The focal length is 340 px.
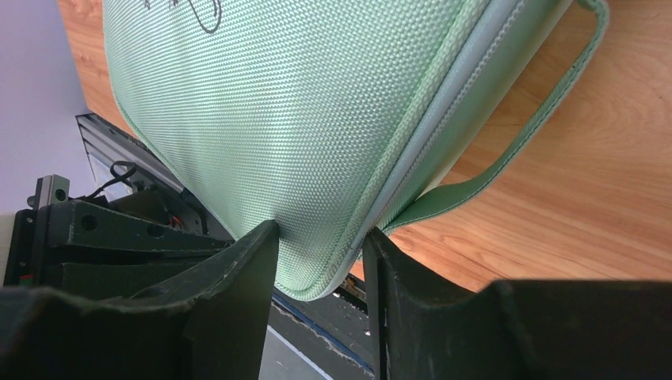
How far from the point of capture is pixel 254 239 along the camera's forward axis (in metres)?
0.117

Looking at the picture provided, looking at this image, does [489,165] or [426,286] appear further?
[489,165]

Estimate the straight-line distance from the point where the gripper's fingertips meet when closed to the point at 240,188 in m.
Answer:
0.041

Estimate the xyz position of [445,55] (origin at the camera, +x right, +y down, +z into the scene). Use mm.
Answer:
(28, -33, 85)

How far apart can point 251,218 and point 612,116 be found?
6.47 inches

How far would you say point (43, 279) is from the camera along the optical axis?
0.141m

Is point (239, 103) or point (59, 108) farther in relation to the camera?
point (59, 108)

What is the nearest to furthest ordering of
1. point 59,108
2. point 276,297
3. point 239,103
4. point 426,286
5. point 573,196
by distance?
point 426,286
point 239,103
point 573,196
point 276,297
point 59,108

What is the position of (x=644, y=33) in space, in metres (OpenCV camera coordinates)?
(0.119, -0.059, 0.129)

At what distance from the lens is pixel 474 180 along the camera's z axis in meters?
0.178

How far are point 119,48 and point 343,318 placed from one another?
0.892 feet

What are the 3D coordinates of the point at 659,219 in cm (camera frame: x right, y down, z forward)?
(14.2, 1.4, 14.6)

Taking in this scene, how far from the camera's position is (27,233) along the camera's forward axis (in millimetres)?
150

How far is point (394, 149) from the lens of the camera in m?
0.102

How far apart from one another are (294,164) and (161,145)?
0.112 metres

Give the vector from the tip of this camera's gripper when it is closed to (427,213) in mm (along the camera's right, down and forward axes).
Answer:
(50, -6, 8)

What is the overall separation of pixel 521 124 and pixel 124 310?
178 millimetres

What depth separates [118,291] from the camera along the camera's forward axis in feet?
0.510

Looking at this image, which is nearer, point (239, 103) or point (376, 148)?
point (376, 148)

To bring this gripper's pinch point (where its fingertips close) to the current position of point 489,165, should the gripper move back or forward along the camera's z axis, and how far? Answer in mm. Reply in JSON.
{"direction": "forward", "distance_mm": 34}

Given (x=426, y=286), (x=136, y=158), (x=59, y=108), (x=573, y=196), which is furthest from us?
(x=59, y=108)

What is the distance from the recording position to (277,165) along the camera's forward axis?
133mm

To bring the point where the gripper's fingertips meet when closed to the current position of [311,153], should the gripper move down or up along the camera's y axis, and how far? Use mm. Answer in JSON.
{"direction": "up", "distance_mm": 30}

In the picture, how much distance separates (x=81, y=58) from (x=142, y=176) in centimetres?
20.8

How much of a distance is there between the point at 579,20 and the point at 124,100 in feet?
0.798

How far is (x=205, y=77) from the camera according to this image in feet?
0.470

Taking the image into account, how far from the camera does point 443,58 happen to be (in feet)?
0.280
